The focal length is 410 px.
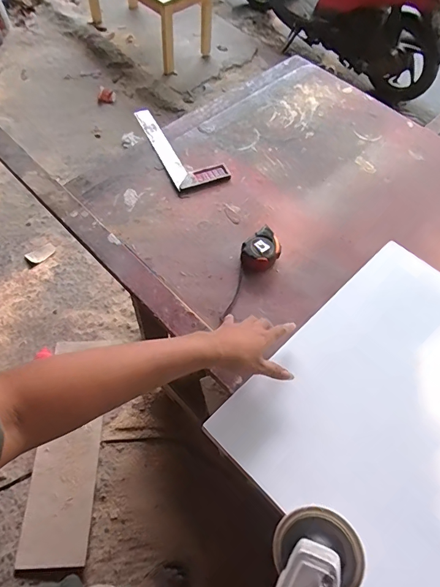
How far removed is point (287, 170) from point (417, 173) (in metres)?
0.309

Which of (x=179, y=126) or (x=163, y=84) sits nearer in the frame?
(x=179, y=126)

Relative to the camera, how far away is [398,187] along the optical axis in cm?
92.0

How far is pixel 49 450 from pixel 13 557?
1.056 ft

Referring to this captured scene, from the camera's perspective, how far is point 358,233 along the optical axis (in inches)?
33.01

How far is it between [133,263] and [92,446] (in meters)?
0.968

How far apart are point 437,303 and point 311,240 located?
0.264m

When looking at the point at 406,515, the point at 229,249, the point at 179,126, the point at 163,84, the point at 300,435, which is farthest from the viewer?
the point at 163,84

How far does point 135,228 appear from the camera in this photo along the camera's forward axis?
81.9cm

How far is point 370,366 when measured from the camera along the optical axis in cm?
73.2

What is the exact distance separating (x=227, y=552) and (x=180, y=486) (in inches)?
9.81

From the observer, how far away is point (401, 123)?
1.054 metres

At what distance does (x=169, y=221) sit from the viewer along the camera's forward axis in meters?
0.839

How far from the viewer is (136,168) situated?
907 mm

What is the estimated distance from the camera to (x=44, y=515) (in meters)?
1.331

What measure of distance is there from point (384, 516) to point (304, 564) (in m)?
0.295

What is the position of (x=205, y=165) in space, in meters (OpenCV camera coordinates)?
(-0.033, -0.294, 0.927)

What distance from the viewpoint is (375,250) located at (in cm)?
81.7

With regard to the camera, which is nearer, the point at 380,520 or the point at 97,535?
the point at 380,520

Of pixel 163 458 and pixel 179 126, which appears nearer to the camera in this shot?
pixel 179 126

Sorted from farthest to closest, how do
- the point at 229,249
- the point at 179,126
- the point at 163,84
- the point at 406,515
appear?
the point at 163,84
the point at 179,126
the point at 229,249
the point at 406,515

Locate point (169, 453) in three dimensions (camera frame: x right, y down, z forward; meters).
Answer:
(-0.177, 0.558, 1.418)

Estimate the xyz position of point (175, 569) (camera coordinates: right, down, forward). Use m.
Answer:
(-0.137, 0.853, 1.252)
